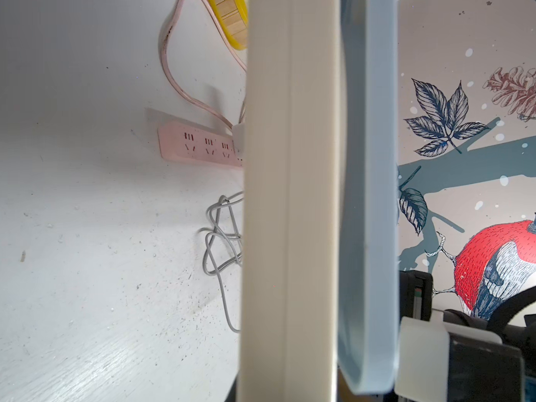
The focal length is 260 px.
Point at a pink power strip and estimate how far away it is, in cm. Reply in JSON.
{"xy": [190, 145], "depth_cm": 35.8}
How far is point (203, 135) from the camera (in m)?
0.385
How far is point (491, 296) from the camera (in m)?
0.725
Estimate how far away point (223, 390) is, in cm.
42.1
